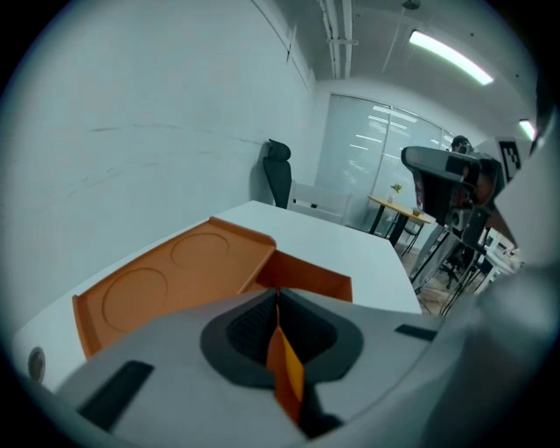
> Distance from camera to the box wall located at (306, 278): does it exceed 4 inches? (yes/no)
Yes
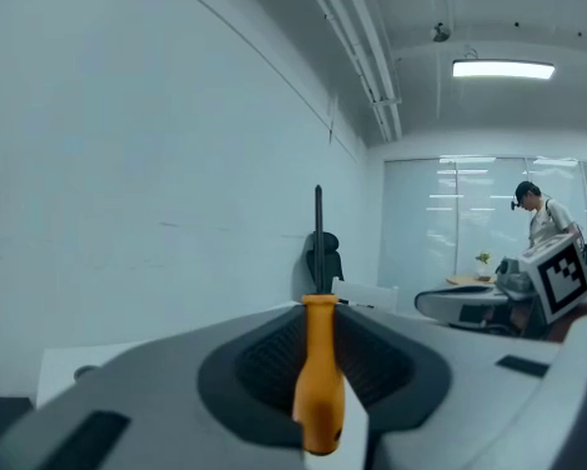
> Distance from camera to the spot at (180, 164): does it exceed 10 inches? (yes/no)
Yes
